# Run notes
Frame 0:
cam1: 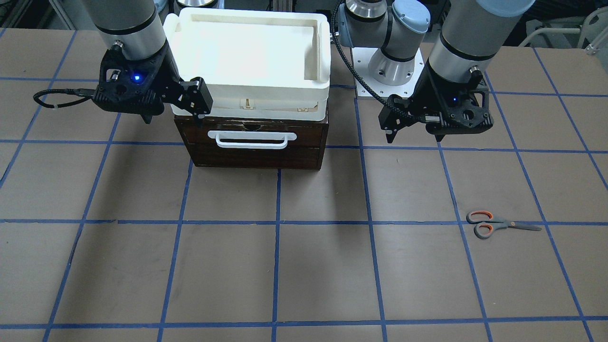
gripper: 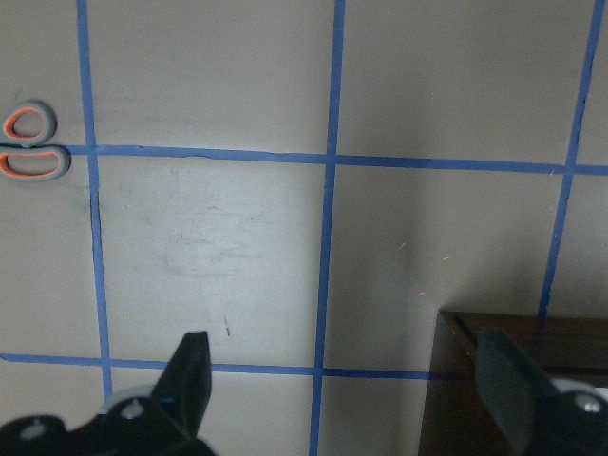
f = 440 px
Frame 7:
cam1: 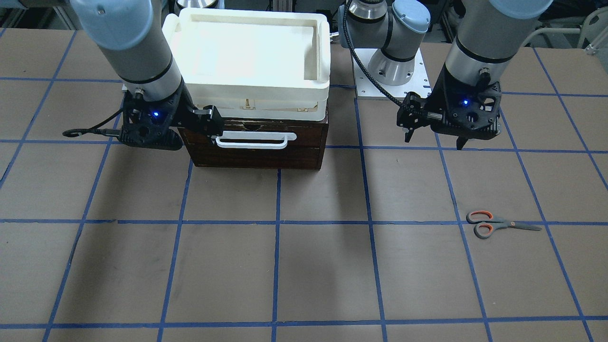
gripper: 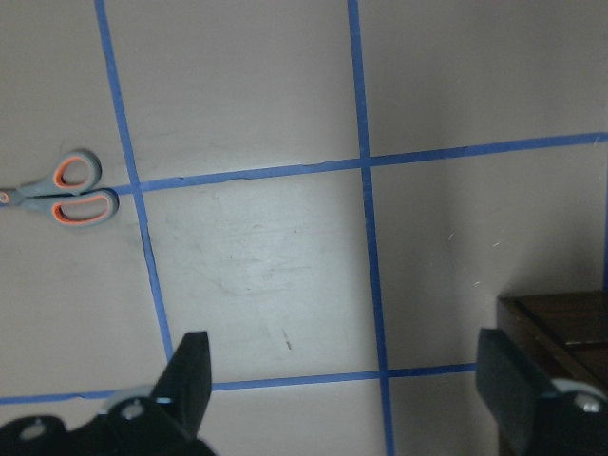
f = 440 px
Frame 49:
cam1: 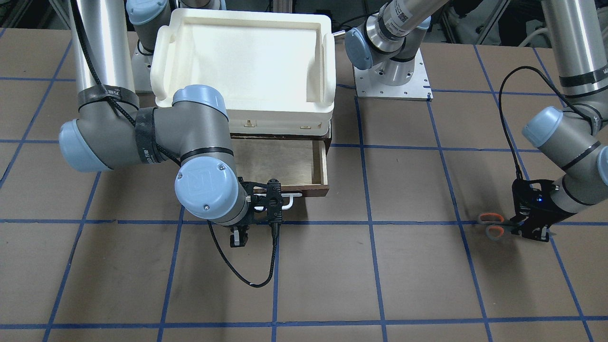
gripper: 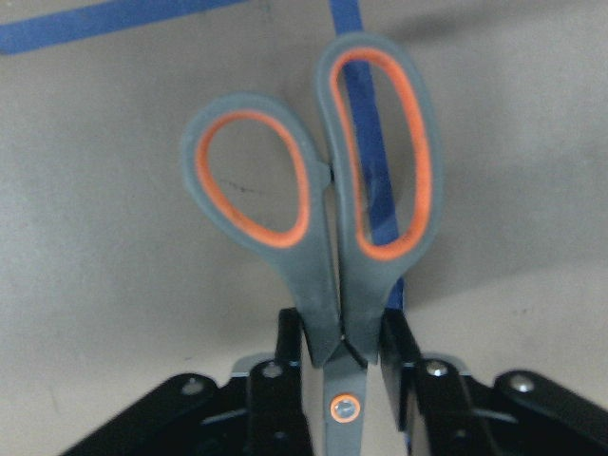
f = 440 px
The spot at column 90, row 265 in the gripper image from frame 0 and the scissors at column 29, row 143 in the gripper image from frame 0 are 13.3 cm apart.
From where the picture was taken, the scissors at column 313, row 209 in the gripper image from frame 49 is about 13.9 cm away.
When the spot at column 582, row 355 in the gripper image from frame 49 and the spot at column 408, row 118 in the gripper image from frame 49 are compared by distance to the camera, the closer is the spot at column 408, row 118 in the gripper image from frame 49.
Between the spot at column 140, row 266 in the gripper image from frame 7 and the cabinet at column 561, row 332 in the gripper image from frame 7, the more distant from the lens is the spot at column 140, row 266 in the gripper image from frame 7.
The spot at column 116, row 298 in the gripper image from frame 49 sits 14.7 cm from the camera.
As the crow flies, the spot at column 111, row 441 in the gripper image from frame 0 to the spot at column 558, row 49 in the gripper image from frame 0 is 47.7 cm.
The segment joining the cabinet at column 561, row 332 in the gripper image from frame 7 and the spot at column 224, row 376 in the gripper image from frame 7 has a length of 34.4 cm.
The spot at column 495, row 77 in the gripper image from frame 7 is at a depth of 42.0 cm.
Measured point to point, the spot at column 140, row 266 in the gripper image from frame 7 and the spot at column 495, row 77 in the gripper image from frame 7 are 40.8 cm apart.
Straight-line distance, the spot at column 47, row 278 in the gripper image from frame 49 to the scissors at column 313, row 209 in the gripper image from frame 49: 8.9 cm.
